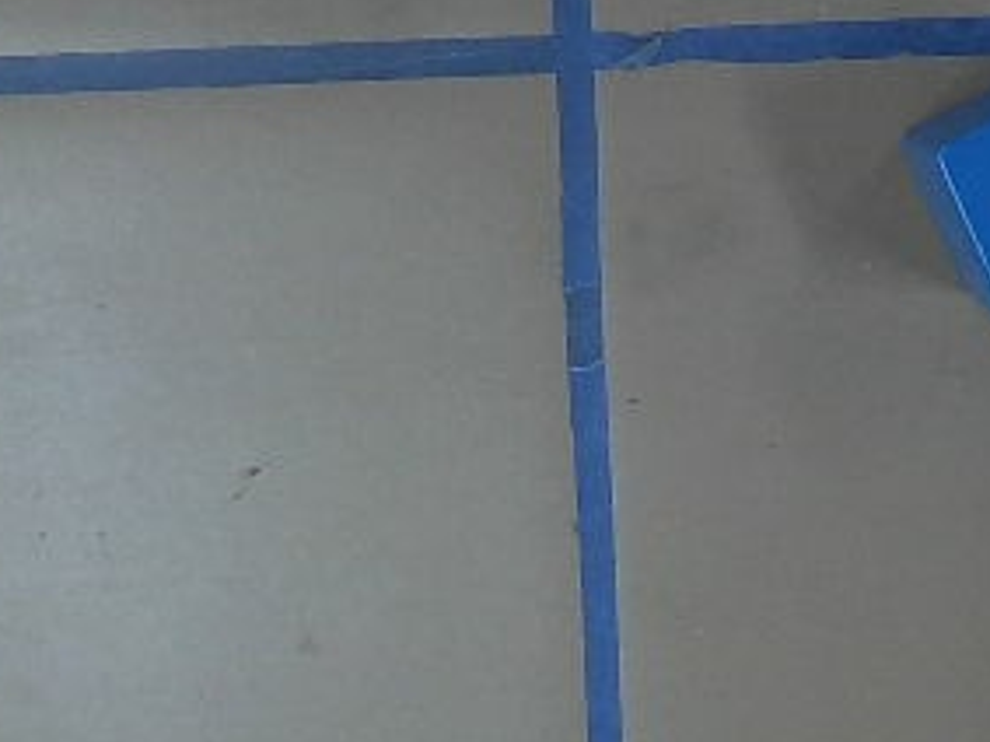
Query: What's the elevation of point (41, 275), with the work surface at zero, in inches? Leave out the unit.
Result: 0.0
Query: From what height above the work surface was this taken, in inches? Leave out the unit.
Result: 17.3
